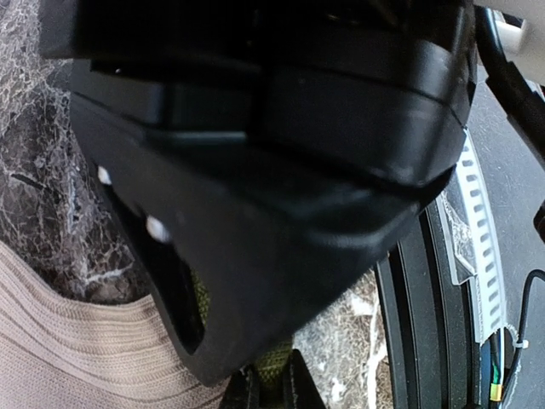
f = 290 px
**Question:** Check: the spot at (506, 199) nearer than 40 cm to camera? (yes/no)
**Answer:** yes

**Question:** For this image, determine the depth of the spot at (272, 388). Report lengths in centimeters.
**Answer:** 7.4

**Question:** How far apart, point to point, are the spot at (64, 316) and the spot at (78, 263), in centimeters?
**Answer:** 2.1

